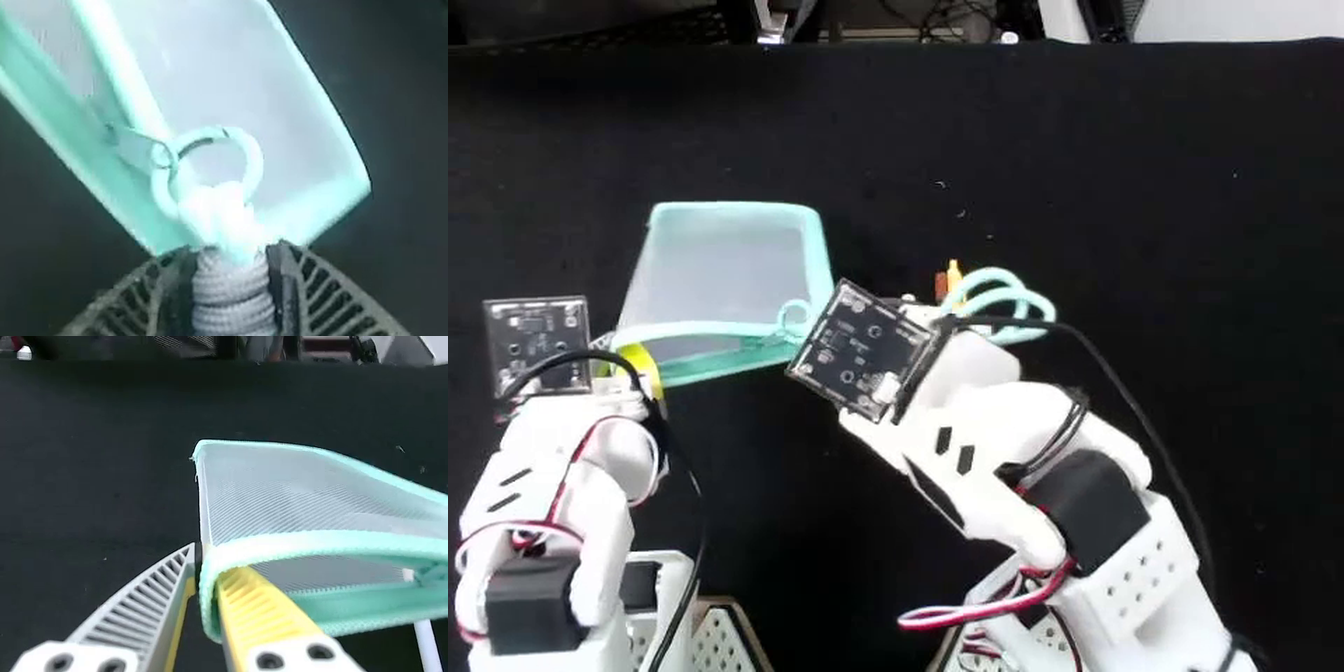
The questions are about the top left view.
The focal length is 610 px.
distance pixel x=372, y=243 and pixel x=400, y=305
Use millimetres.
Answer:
About 41 millimetres
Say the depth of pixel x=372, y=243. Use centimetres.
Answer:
About 37.6 centimetres
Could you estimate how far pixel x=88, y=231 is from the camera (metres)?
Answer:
About 0.317 metres
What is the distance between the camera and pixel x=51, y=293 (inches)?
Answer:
About 11.7 inches
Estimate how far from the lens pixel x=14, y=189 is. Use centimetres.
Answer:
About 31.4 centimetres
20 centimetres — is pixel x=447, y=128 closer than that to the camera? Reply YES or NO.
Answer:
NO
